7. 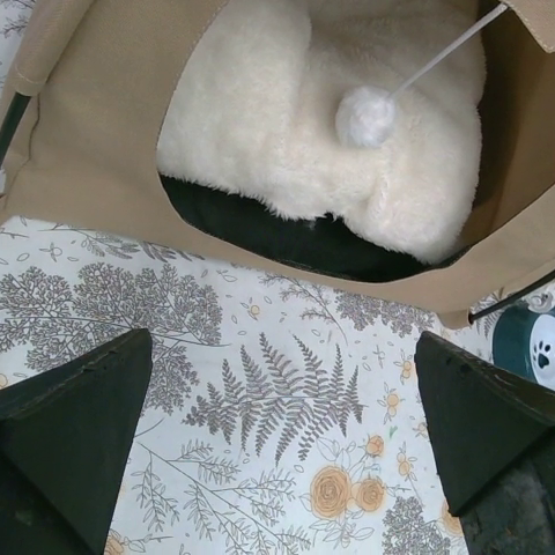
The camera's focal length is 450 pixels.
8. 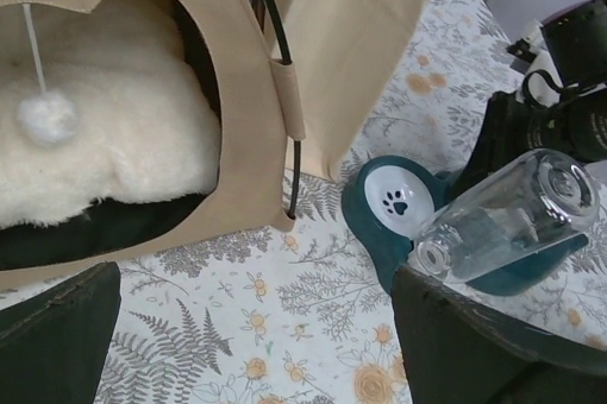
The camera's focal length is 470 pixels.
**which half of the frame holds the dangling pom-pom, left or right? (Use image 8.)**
left

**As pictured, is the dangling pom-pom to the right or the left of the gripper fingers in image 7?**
right

